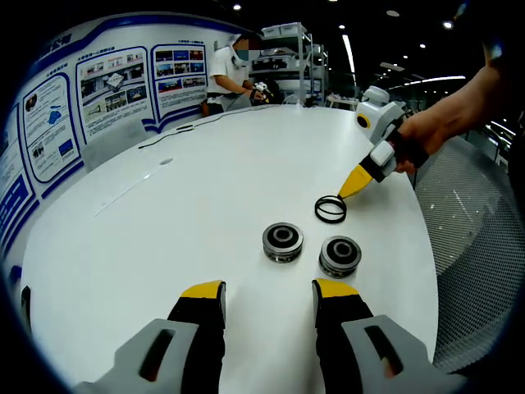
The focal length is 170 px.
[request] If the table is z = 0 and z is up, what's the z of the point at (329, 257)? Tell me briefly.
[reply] Its height is 1.8 cm.
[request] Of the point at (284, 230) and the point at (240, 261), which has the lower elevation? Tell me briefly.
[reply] It's the point at (240, 261).
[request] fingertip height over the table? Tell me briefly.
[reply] The tips are 3.5 cm up.
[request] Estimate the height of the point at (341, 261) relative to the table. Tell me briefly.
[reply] Its height is 1.9 cm.
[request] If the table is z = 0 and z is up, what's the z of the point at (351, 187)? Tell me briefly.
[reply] Its height is 3.6 cm.
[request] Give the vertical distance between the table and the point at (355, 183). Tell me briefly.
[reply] Its height is 4.2 cm.
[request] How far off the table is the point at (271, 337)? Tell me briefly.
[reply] Its height is 0.0 cm.
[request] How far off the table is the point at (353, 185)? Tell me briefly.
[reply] Its height is 3.9 cm.
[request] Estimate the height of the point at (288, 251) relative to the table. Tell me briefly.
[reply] Its height is 1.8 cm.
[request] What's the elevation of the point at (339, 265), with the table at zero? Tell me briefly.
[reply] It's 1.8 cm up.
